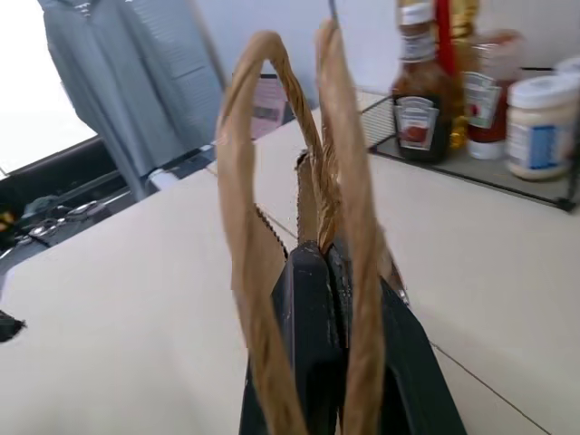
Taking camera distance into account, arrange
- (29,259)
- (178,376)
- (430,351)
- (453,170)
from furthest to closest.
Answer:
(29,259)
(453,170)
(178,376)
(430,351)

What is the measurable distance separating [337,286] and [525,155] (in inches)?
15.49

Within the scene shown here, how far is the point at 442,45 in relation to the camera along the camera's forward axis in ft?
1.332

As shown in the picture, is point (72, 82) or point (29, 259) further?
point (72, 82)

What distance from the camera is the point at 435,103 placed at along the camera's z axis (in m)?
0.423

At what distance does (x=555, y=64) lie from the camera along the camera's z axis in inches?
17.47

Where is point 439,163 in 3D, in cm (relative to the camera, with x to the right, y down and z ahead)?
(20.2, -7.1, 46.9)

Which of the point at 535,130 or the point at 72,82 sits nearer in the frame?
the point at 535,130

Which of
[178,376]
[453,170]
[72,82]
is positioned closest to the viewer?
[178,376]

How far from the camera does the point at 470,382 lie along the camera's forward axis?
243 mm

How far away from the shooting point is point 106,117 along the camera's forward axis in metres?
1.373

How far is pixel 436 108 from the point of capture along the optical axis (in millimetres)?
425

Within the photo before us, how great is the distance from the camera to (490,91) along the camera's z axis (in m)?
0.392

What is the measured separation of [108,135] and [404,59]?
4.191 feet

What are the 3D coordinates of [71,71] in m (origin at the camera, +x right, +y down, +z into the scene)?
(-0.786, -0.537, 1.299)

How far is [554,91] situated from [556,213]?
115 mm

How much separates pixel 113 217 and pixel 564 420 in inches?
26.75

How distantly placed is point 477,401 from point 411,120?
1.085 ft

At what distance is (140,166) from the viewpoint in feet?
4.640

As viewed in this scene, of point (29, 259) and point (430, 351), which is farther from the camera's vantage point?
point (29, 259)

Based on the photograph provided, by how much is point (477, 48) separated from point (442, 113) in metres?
0.076

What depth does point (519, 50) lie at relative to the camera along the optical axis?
1.223ft

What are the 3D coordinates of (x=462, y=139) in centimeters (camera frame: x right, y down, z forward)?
(23.4, -10.3, 46.9)
